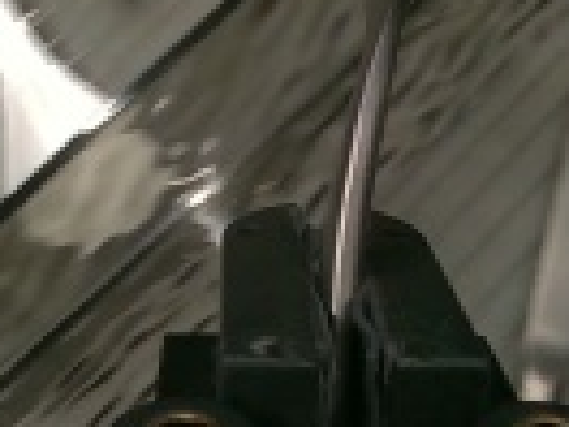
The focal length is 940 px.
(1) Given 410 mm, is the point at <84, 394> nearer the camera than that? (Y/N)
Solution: Y
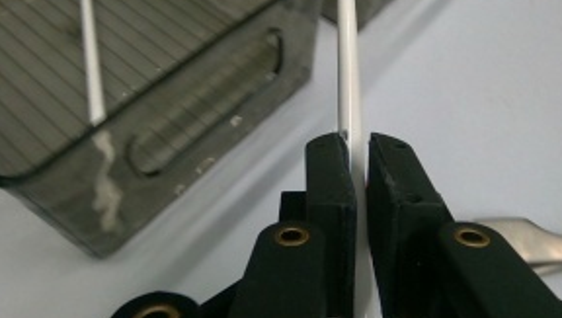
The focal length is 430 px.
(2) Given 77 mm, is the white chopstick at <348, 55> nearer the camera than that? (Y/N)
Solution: N
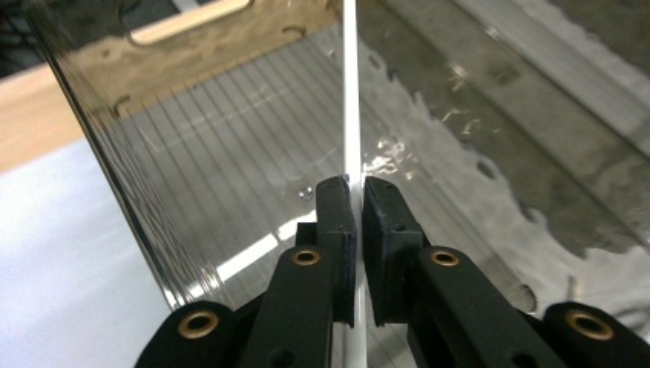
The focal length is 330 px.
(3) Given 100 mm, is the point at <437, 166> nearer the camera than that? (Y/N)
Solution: N
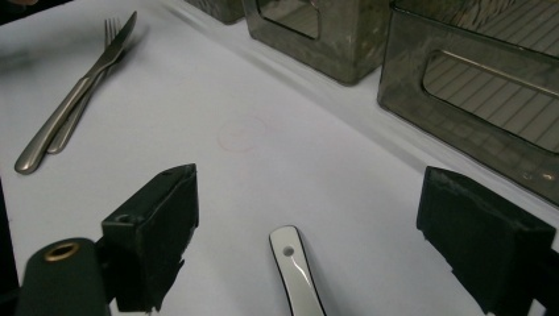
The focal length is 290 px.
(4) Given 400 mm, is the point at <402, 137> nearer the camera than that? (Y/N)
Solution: Y
